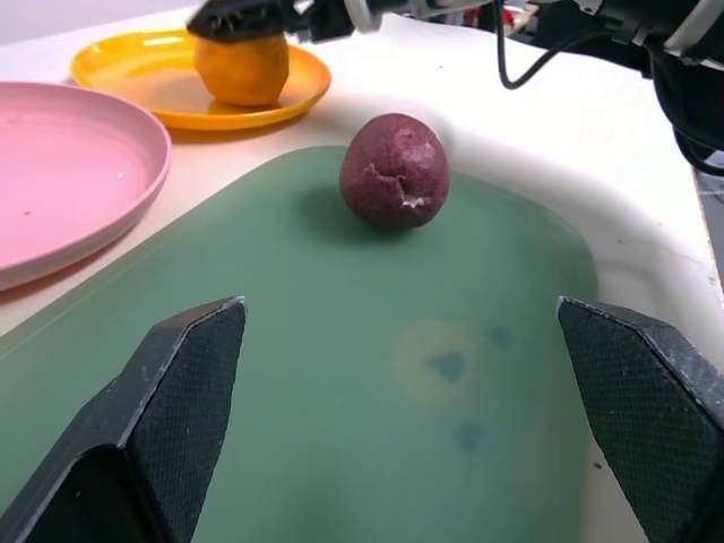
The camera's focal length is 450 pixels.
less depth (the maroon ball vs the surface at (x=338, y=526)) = the surface at (x=338, y=526)
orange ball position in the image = (x=242, y=68)
